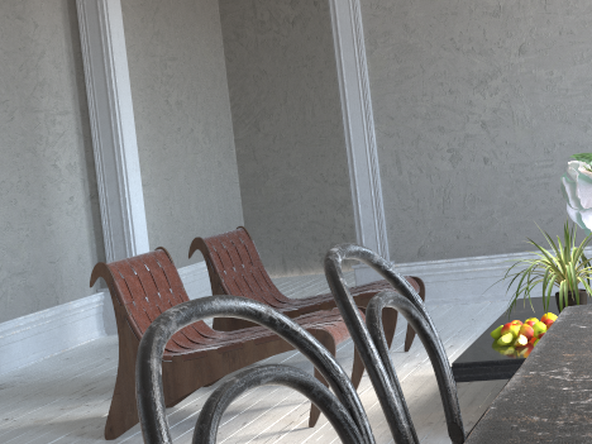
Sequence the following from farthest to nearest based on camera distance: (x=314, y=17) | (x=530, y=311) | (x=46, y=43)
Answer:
(x=314, y=17), (x=46, y=43), (x=530, y=311)

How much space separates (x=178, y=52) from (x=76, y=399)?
13.4ft

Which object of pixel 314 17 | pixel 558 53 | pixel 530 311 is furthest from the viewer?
pixel 314 17

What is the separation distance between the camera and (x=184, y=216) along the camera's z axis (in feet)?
29.6

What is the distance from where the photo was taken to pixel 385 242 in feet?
23.3

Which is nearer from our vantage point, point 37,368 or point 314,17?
point 37,368

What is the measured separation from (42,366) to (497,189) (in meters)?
2.86

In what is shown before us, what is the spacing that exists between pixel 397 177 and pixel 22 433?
9.39ft

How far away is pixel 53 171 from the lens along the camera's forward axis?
294 inches

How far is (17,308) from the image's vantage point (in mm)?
7027

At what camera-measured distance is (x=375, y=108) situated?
7.06 meters

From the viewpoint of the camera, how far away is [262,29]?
9800 millimetres

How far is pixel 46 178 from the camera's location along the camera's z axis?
7.39 metres

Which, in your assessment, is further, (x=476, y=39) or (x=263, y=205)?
(x=263, y=205)

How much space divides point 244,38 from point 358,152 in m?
3.11

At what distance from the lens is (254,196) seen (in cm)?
998

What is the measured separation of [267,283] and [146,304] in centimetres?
114

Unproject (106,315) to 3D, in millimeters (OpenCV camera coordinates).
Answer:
(-1230, 609, 7821)

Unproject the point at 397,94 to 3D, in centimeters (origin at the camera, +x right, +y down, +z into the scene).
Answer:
(63, -80, 700)

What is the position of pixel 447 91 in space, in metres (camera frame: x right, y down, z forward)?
(0.93, -0.81, 6.88)

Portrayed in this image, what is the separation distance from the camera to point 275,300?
5.78 m

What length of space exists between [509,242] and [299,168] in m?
3.29

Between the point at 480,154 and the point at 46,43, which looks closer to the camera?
the point at 480,154
